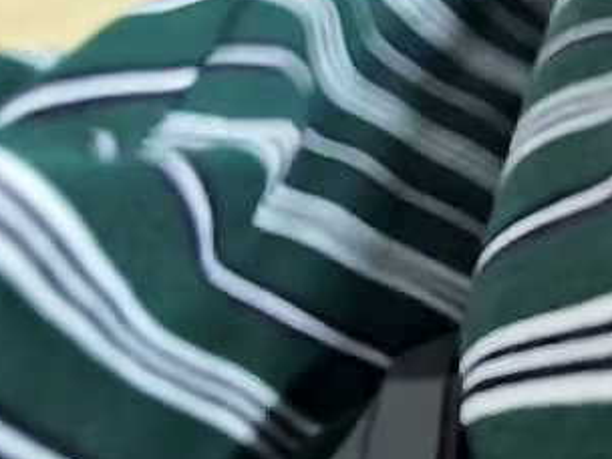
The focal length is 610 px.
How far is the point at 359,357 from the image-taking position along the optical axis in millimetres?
98

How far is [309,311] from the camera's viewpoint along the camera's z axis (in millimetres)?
100

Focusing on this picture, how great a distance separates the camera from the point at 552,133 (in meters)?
0.09

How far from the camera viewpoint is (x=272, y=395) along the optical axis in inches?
3.56

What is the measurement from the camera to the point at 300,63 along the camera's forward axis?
0.14 m

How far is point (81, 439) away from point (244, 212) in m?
0.04

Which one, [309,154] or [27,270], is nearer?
[27,270]

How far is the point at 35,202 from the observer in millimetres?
96

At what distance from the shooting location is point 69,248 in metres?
0.09

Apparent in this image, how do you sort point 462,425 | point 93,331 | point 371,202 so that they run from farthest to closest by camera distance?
point 371,202
point 93,331
point 462,425

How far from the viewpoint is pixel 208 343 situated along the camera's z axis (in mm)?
92

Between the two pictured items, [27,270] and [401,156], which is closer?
[27,270]

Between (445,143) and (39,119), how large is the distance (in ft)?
0.24

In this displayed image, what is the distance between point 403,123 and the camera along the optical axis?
5.29 inches

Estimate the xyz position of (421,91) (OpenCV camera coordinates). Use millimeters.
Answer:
(27, -31, 143)

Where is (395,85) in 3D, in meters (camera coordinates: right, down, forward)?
(0.020, -0.032, 0.141)

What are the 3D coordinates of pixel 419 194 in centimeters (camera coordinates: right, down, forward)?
(2.3, -0.7, 12.3)

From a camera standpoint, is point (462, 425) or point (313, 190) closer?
point (462, 425)

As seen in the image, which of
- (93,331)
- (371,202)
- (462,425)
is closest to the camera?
(462,425)

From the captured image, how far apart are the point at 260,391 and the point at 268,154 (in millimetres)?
45

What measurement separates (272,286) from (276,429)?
0.93 inches

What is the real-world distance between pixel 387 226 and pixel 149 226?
0.138 ft
